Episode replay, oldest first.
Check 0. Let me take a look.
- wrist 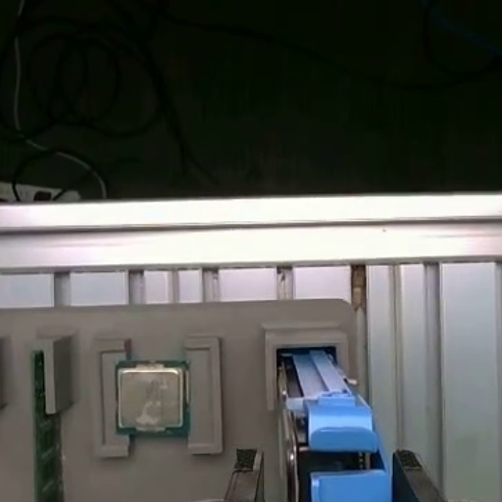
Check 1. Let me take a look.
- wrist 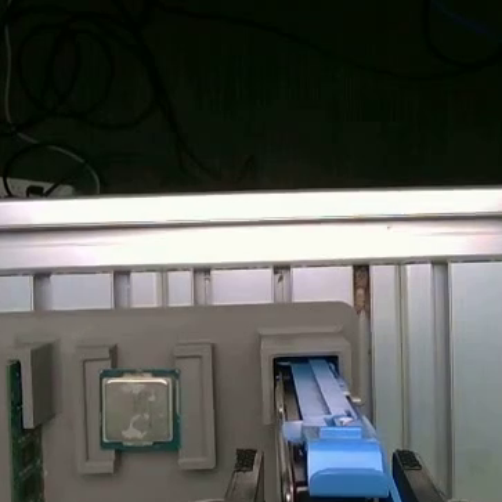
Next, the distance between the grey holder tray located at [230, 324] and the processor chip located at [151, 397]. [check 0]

About 5.3cm

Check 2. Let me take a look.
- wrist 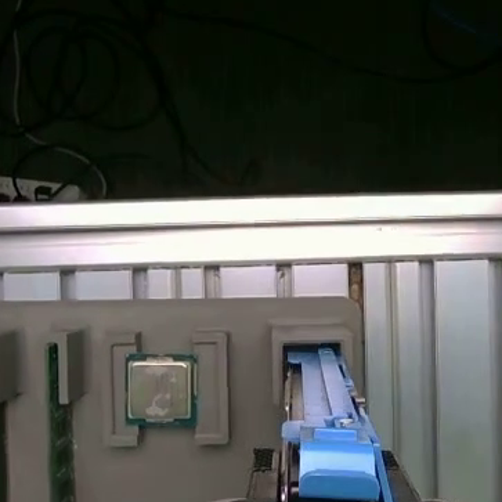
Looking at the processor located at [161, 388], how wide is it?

About 3.6cm

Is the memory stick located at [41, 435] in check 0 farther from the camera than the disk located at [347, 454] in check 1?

Yes

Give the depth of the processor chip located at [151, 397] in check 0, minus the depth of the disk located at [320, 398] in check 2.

9.0cm

